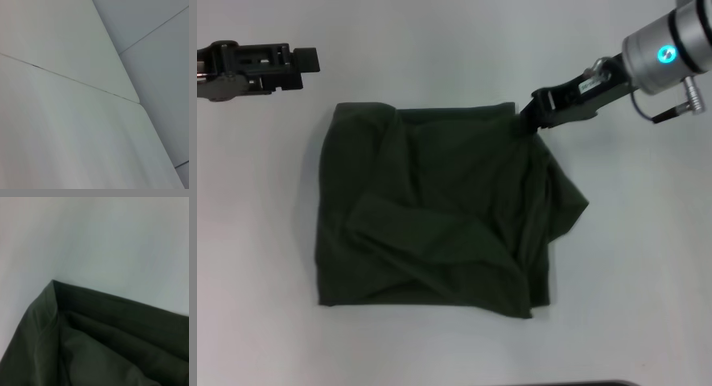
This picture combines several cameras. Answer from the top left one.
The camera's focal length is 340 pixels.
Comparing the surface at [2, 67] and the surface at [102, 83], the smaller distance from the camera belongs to the surface at [2, 67].
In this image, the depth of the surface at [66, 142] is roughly 51.0 centimeters.
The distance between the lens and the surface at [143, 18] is 100.2 centimeters.
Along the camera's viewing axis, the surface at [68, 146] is 50.8 centimeters out.
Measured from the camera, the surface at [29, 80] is 51.8 centimeters away.
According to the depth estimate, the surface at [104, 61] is 87.5 centimeters from the camera.
